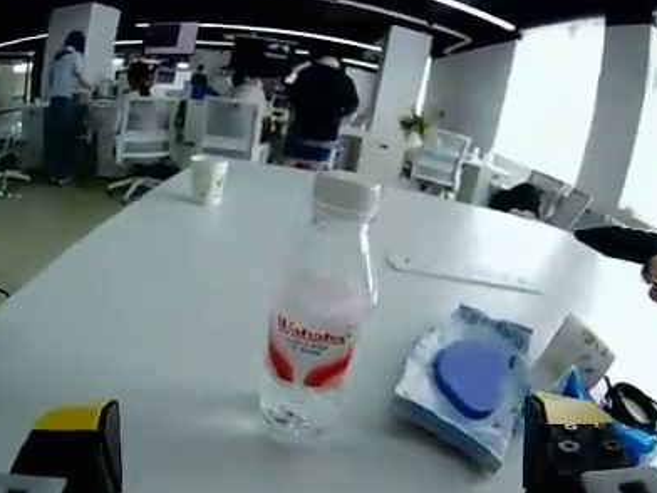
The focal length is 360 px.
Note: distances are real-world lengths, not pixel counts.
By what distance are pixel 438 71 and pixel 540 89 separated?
2.93m

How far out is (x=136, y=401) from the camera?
0.700ft

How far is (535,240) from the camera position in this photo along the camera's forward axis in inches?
35.39

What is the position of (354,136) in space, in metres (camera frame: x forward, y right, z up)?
(3.177, 0.247, 1.015)

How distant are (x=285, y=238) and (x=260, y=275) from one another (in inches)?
5.18

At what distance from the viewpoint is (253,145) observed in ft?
8.11

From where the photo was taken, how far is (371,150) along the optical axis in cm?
319.9

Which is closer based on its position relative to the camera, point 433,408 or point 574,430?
point 574,430

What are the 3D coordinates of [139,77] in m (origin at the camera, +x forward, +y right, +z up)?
(2.160, -1.389, 1.270)

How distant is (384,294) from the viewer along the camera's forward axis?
44.3 centimetres

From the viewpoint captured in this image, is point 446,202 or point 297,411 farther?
point 446,202

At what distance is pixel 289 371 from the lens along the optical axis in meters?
0.19

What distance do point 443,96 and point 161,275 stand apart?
6209mm

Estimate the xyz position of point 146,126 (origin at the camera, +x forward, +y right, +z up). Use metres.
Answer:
(2.384, -1.401, 0.941)

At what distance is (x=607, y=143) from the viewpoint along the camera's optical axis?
2327 millimetres

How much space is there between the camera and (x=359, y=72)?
5.50 metres

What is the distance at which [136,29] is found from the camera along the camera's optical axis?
4.28 metres

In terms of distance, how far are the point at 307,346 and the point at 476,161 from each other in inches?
141.35

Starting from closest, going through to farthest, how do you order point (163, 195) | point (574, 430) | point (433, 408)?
point (574, 430) → point (433, 408) → point (163, 195)

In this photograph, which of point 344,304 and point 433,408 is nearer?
point 344,304

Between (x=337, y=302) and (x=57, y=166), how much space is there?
354.2 cm

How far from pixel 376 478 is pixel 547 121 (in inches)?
162.10

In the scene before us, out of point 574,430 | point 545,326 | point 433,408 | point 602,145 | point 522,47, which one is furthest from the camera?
point 522,47
